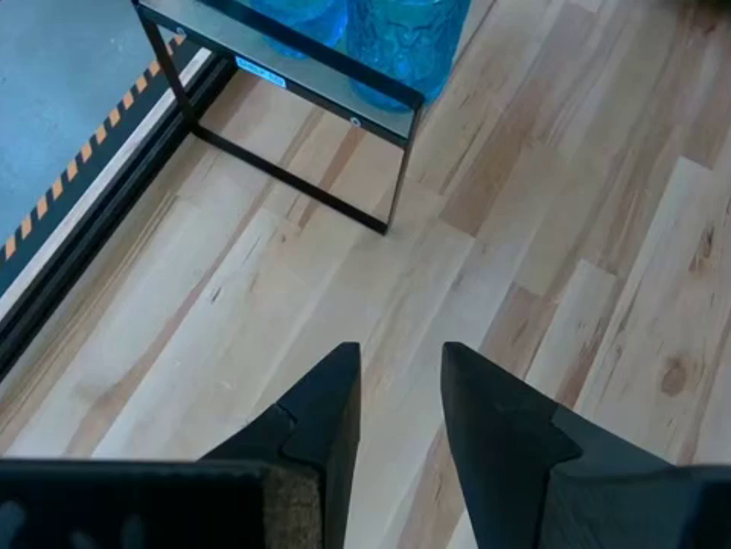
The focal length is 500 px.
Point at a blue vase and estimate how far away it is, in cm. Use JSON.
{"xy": [401, 31], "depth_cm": 23.7}
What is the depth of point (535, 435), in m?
0.066
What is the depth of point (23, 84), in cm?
142.8
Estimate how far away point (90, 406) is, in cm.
38.3
